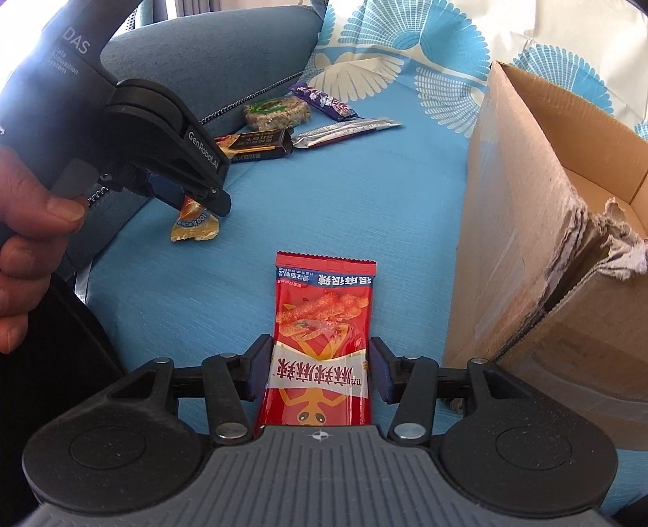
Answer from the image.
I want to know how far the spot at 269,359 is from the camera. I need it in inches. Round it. 5 in
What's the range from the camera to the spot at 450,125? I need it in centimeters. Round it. 38 cm
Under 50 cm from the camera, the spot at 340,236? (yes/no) yes
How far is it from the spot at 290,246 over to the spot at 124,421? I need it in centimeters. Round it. 18 cm
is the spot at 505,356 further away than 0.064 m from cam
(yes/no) yes
